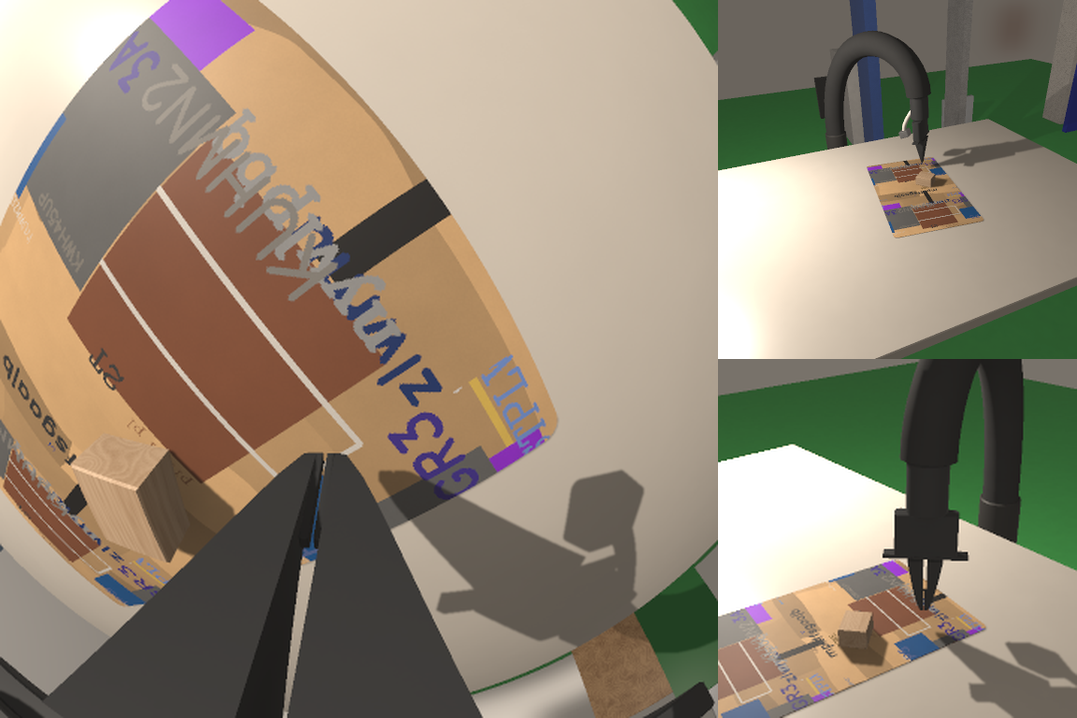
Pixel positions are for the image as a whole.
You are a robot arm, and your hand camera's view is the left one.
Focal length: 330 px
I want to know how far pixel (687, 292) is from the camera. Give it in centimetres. 9.9 cm
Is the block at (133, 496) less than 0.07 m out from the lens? no
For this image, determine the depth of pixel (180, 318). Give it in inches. 4.2 in
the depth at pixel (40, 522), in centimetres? 17.0 cm
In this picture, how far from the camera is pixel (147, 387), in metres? 0.118 m
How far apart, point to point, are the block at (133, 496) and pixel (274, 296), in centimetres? 9.7 cm
